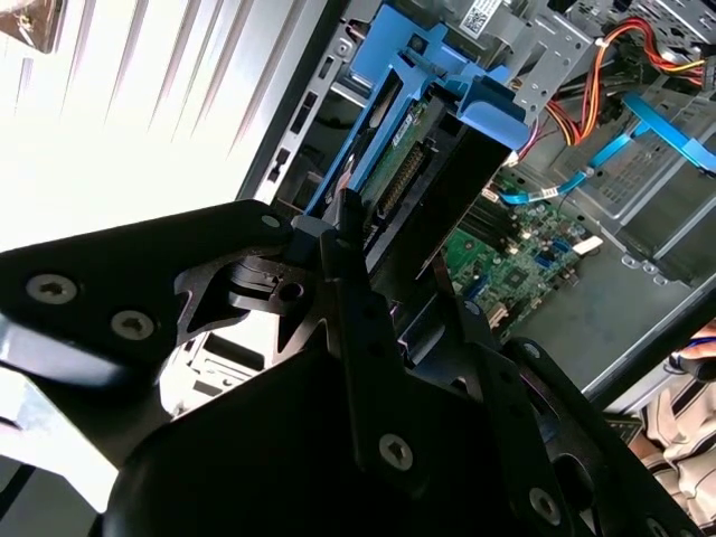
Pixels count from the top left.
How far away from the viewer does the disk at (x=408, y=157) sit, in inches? 5.2 in or so.
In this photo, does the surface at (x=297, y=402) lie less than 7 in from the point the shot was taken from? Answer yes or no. yes
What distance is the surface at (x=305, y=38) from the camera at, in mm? 243 mm or so.
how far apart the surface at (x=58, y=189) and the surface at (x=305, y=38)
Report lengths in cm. My estimate is 36.8 cm.
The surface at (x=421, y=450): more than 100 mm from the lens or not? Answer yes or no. no
